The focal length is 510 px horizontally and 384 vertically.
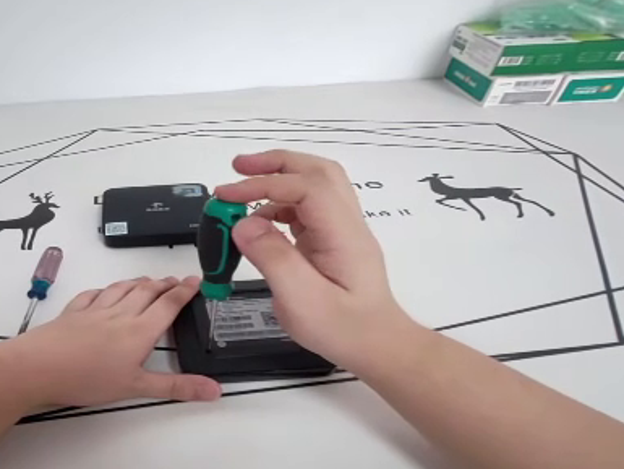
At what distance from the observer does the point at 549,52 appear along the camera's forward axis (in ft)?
2.64

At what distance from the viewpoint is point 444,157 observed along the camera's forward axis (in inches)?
27.16

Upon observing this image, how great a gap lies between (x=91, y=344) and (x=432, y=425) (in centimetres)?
19.2

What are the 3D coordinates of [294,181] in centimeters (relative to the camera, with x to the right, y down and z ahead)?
(-1.0, -3.1, 24.1)

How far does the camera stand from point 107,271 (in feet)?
1.35

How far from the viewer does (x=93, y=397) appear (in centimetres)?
27.6

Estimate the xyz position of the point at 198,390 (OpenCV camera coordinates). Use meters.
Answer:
(-0.070, 0.130, 0.308)

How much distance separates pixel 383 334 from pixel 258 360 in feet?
0.39

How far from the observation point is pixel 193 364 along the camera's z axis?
321mm

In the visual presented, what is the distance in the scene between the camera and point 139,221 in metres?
0.45

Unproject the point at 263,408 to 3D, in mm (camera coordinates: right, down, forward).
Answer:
(-31, 146, 321)

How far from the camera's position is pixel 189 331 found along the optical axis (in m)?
0.35

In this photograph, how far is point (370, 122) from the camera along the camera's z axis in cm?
72.4

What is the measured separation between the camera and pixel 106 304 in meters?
0.34
